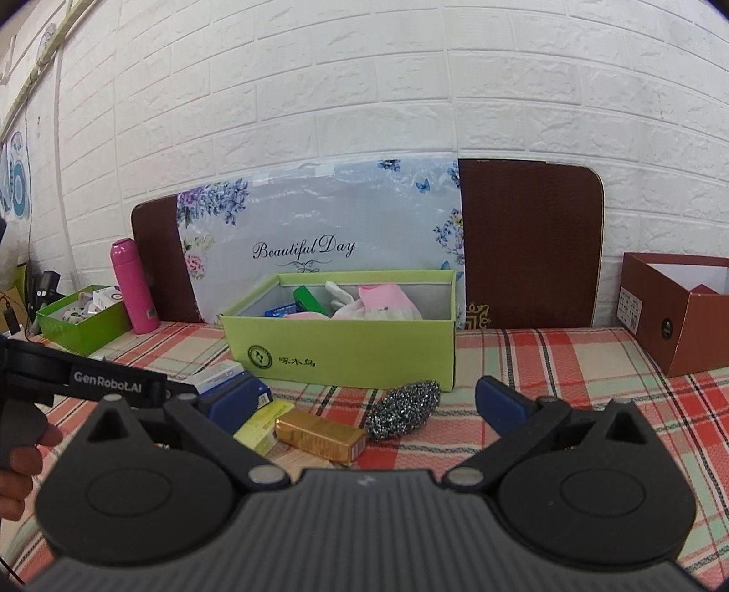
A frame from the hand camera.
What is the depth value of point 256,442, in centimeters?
28.2
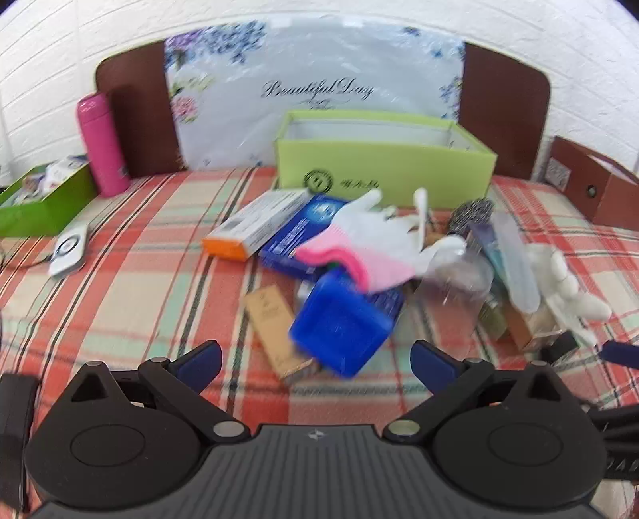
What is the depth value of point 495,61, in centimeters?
34.2
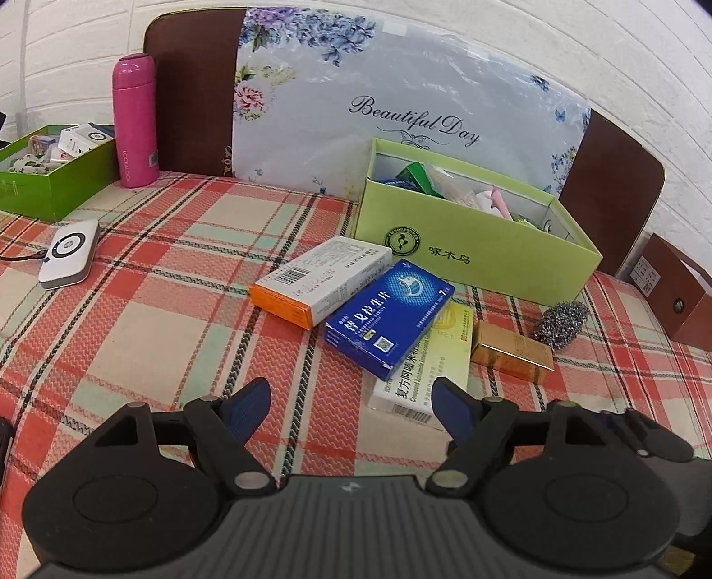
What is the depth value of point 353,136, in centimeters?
40.7
